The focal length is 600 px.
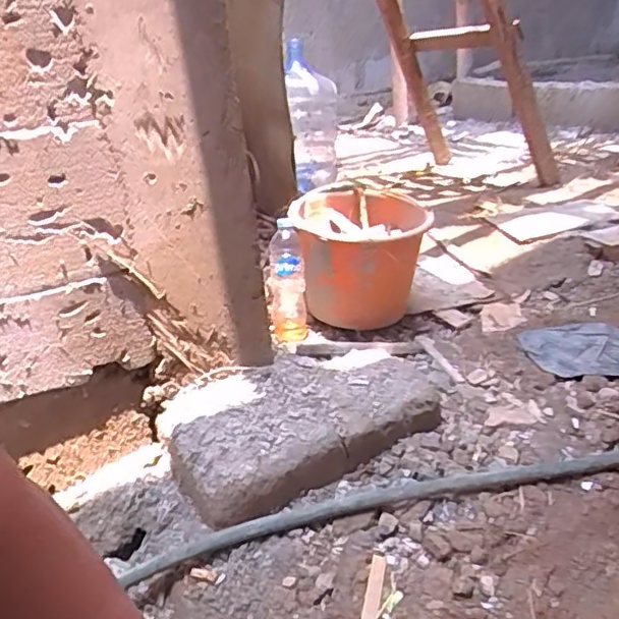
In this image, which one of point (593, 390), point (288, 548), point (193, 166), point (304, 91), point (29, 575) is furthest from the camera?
point (304, 91)

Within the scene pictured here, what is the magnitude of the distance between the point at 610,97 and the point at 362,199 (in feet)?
5.705

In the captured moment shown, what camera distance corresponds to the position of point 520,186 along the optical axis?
2.092 m

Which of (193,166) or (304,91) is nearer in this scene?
(193,166)

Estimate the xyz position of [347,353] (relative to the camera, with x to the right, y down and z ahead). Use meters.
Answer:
(0.072, 0.083, 1.137)

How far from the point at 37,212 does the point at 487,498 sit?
0.733m

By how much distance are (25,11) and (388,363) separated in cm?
75.0

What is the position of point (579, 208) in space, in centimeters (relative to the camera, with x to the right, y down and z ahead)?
(78.4, -29.4, 175.2)

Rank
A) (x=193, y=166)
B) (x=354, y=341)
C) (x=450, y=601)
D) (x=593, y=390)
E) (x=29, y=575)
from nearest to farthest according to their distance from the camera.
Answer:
(x=29, y=575)
(x=450, y=601)
(x=193, y=166)
(x=593, y=390)
(x=354, y=341)

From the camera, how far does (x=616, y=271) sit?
55.40 inches

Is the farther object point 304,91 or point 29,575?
point 304,91

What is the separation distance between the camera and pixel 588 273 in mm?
1413

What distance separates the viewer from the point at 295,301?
4.144 ft

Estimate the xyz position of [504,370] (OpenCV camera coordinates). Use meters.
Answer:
(0.366, 0.114, 1.132)

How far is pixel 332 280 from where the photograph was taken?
4.074 ft

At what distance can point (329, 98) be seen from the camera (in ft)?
7.251

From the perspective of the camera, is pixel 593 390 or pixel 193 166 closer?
pixel 193 166

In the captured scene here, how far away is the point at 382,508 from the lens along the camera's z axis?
33.69 inches

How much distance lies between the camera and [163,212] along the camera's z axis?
889 mm

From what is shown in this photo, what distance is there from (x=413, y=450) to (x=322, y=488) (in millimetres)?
156

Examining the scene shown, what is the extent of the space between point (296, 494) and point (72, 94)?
0.629m

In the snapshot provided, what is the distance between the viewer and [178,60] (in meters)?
0.856

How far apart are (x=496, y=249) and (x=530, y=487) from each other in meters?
0.849
